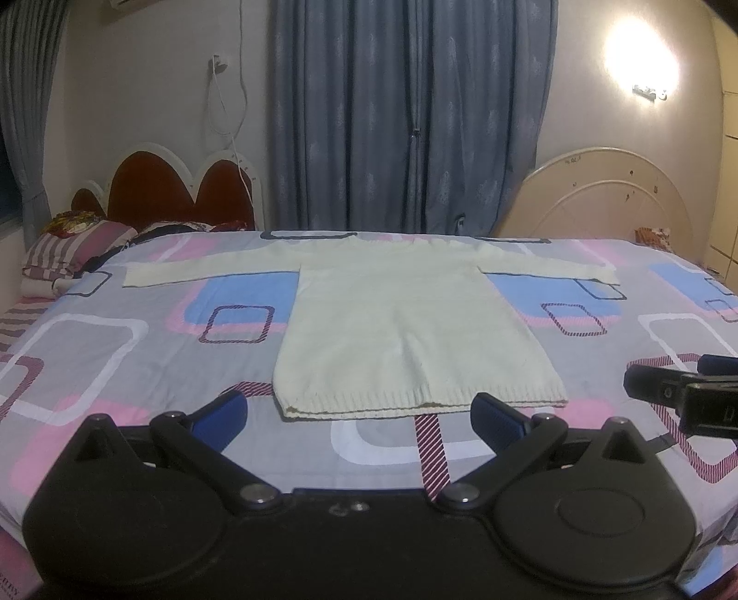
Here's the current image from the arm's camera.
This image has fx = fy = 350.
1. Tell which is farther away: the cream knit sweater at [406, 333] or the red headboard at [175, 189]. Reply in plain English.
The red headboard is the farther one.
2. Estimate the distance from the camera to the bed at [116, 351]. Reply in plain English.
41.5 cm or so.
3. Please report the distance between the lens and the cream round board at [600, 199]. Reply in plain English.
About 155.2 cm.
